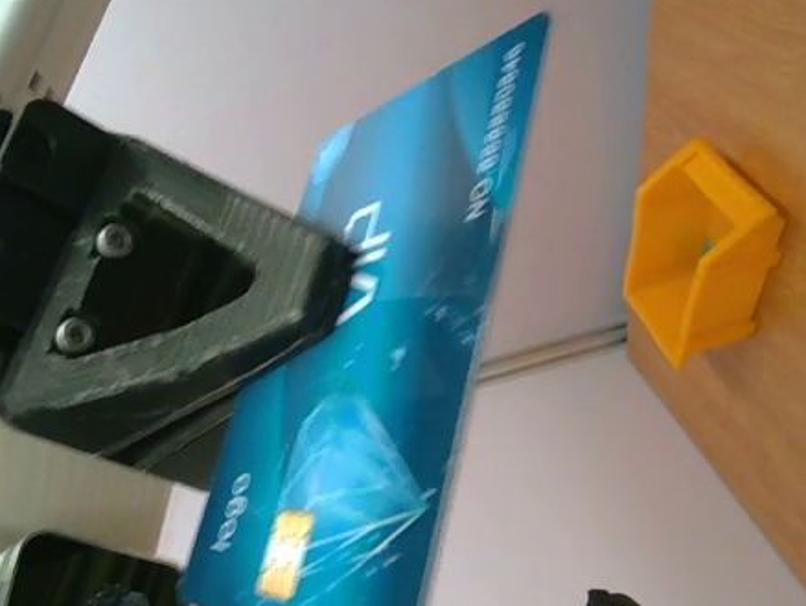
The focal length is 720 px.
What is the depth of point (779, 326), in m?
0.650
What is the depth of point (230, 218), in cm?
11.9
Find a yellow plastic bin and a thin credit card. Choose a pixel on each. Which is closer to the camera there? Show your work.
Yellow plastic bin: pixel (731, 256), depth ≈ 60.3 cm
Thin credit card: pixel (315, 546), depth ≈ 9.0 cm
Compare the depths: 9.0 < 60.3
Closer to the camera: thin credit card
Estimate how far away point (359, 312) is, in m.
0.101
